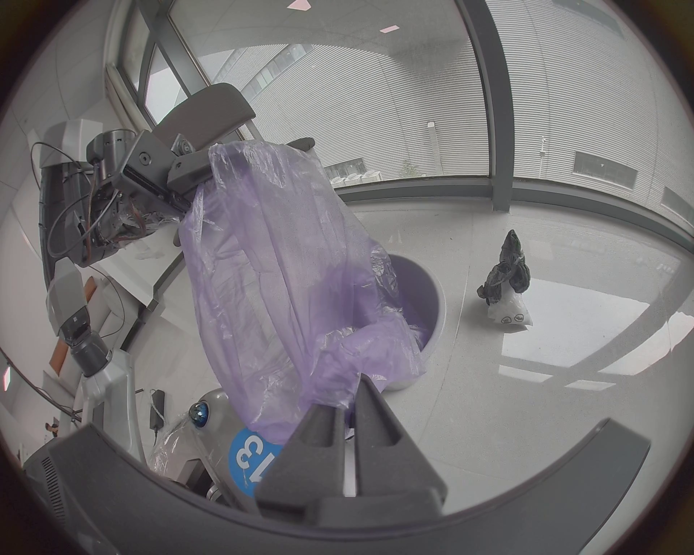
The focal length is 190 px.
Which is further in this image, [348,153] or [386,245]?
[348,153]

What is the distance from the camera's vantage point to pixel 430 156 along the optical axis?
0.659 meters

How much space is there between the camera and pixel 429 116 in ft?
1.752

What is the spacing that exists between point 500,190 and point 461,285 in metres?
0.378

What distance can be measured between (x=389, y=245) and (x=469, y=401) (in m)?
0.516

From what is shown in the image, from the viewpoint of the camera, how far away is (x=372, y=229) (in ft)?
2.449

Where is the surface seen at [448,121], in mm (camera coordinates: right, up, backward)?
(380, 571, -512)

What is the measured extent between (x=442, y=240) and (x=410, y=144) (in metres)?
0.451

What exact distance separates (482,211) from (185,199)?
78.3 centimetres

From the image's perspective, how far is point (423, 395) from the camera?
34.1 centimetres

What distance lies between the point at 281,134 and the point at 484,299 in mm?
1232

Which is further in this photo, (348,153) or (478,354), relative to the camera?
(348,153)

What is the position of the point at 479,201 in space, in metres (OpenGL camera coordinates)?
(0.517, 0.294, -0.599)

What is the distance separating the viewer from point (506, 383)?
27.8cm

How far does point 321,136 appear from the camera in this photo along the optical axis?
31.97 inches

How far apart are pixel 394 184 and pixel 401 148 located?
0.168 metres

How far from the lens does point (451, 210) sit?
0.627m

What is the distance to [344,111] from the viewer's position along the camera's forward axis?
65.9 cm

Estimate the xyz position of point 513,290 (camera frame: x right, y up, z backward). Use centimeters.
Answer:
(34.0, -2.7, -30.2)

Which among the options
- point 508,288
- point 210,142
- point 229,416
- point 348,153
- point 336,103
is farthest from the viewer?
point 348,153

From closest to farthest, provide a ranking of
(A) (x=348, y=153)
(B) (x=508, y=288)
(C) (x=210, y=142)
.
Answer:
(B) (x=508, y=288), (C) (x=210, y=142), (A) (x=348, y=153)

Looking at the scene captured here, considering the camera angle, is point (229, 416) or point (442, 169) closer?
point (229, 416)

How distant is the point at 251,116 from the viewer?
1.612 ft
